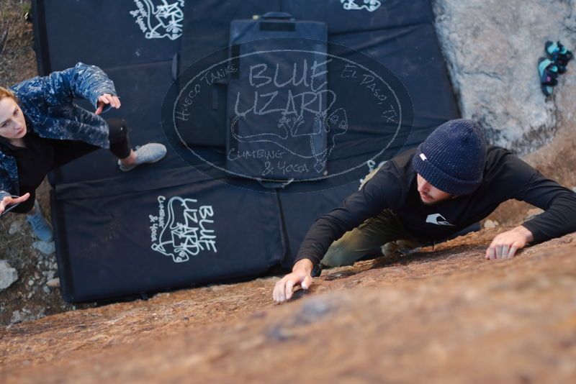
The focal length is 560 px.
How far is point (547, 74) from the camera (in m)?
4.824
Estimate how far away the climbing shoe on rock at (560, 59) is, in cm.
485.5
